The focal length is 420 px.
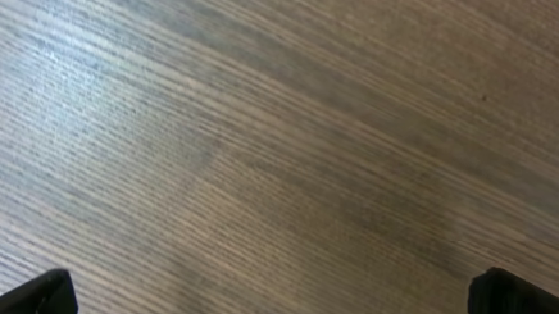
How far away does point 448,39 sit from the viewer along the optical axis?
18.3 cm

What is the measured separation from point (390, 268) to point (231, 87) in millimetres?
101

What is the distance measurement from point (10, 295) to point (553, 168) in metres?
0.209

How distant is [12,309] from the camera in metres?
0.075

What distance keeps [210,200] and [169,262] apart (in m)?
0.029

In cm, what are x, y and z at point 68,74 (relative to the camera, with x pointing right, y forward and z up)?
(-8.2, 16.0, 3.2)

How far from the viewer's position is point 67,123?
0.160 metres

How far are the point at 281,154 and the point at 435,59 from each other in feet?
0.264

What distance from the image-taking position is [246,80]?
0.558 ft

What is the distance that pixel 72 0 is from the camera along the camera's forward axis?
0.529 feet

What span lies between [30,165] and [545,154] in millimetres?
219

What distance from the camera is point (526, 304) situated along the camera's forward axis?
0.080m

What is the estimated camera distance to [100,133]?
0.162m

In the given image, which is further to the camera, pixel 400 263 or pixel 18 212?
pixel 400 263

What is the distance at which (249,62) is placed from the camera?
170 mm

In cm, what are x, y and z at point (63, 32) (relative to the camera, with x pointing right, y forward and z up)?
(-8.4, 16.0, 4.9)

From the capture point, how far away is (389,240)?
0.177m

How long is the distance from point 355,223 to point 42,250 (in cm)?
12.3

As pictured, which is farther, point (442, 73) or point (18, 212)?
point (442, 73)

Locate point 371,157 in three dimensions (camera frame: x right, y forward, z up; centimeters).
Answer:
(3.9, 17.7, 0.0)

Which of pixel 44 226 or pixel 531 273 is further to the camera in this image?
pixel 531 273
